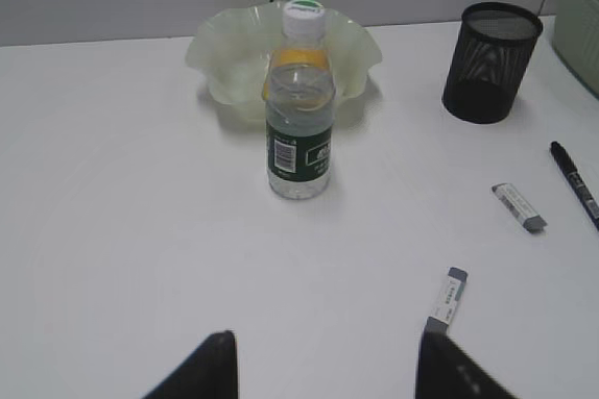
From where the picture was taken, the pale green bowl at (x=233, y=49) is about 0.610 m away.
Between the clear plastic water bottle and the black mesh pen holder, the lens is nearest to the clear plastic water bottle.
